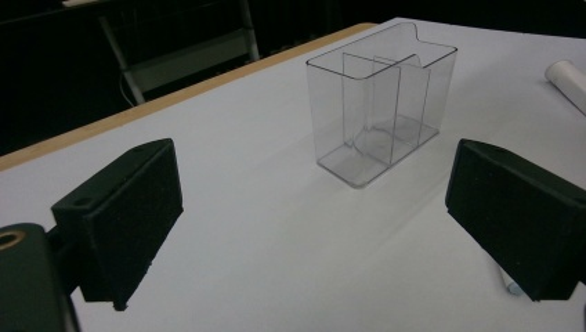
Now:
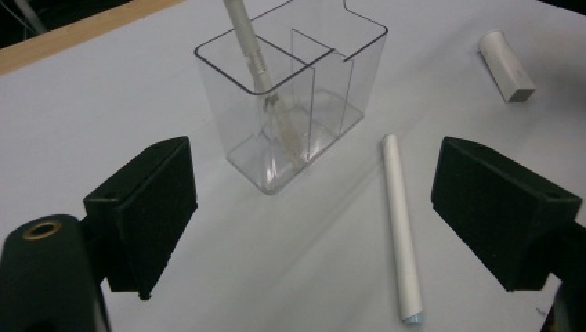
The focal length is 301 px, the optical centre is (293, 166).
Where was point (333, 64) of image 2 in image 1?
[415, 68]
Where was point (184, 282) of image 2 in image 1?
[286, 252]
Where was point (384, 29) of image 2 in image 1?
[454, 48]
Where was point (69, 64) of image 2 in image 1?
[189, 108]
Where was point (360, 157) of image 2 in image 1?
[439, 161]
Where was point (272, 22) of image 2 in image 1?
[361, 49]
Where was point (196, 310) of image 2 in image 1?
[298, 273]
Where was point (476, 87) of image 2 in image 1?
[550, 108]
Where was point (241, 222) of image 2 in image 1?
[333, 209]
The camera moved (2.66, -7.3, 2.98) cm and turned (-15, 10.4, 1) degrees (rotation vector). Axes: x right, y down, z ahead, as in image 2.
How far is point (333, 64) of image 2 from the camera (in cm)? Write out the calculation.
Same point in image 1: (415, 68)
Lens distortion: small
Corrected for the turn = (415, 68) rotated by (15, -10.4, -1) degrees = (364, -23)
Parallax in y = -23 - 64 = -87 px
Pixels from centre = -23 - 166 = -189 px
Depth = (focal length · move down - pixels from centre · move ahead) / parallax = (301 · (-7.3) - (-189) · 2.98) / (-87) = (-2197.3 - (-563.22)) / (-87) = -1634.08 / (-87) = 18.8 cm
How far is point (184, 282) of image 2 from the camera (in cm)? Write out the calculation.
Same point in image 1: (286, 252)
Lens distortion: small
Corrected for the turn = (286, 252) rotated by (15, -10.4, -1) degrees = (232, 172)
Parallax in y = 172 - 282 = -110 px
Pixels from centre = 172 - 166 = 6 px
Depth = (focal length · move down - pixels from centre · move ahead) / parallax = (301 · (-7.3) - 6 · 2.98) / (-110) = (-2197.3 - 17.88) / (-110) = -2215.18 / (-110) = 20.1 cm
